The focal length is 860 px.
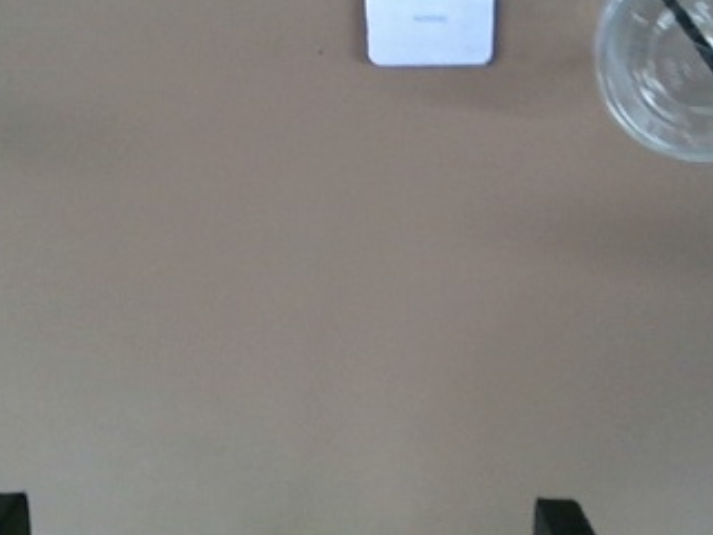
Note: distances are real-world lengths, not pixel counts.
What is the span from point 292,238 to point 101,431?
239 mm

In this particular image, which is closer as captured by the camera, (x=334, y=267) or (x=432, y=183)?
(x=432, y=183)

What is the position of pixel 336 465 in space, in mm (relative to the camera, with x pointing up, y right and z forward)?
(-151, -16, 675)

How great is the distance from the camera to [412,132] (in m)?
0.55

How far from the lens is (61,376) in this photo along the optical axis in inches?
26.25

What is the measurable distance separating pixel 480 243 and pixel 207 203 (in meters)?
0.19

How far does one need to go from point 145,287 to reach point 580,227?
0.31m

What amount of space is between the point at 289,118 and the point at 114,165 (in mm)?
128

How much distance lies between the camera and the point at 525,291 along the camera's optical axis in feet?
1.93

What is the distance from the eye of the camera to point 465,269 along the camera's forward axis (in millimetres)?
586

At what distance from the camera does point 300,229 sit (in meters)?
0.59

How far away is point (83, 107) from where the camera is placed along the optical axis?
0.56 metres

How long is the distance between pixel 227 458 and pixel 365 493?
0.366 ft

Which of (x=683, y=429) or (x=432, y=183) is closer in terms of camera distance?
(x=432, y=183)

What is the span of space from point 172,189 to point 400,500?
11.87 inches

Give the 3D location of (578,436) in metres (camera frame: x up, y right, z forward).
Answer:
(-0.122, 0.162, 0.638)

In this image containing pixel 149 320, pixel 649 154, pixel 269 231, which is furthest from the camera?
pixel 149 320

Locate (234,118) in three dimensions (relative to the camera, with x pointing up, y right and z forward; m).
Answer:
(0.097, -0.080, 0.554)

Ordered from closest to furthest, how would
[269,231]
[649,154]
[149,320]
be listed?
[649,154], [269,231], [149,320]

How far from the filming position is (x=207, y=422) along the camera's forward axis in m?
0.67

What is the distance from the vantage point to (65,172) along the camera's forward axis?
0.58 metres

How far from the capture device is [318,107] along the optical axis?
1.787 feet

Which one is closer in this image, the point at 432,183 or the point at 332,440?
the point at 432,183
